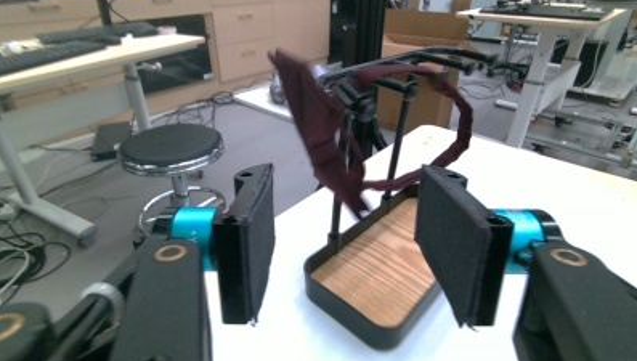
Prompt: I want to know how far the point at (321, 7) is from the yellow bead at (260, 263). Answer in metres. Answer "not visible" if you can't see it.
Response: not visible

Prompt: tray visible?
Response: Yes.

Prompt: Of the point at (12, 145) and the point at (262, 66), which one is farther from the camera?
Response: point at (262, 66)

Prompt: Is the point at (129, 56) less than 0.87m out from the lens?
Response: No.

